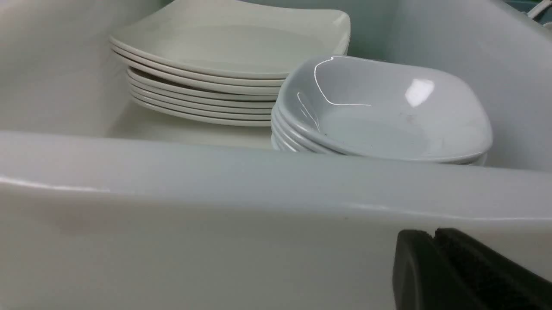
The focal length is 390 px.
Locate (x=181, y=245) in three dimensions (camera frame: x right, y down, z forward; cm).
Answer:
(-3.3, 2.9, 13.3)

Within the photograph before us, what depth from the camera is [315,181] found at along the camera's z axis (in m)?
0.128

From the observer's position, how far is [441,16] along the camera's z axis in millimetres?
438

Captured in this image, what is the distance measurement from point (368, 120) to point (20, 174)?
0.194m

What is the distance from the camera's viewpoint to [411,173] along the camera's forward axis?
13.4 centimetres

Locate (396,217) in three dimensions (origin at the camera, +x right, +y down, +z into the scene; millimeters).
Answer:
(37, 18, 122)

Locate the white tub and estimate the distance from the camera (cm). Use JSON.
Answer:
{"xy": [215, 240], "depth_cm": 13.1}

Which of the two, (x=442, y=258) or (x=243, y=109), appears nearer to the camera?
(x=442, y=258)

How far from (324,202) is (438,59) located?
1.217ft

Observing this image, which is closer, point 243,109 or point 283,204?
point 283,204

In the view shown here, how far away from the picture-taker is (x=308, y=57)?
412mm

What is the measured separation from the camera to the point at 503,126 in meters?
0.300

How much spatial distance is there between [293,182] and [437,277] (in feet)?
0.172

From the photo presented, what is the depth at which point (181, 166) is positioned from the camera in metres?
0.130

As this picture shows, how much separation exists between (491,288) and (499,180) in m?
0.059

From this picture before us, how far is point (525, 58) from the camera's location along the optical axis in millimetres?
284

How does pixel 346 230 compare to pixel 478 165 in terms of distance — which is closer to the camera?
pixel 346 230

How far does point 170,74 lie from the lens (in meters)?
0.374
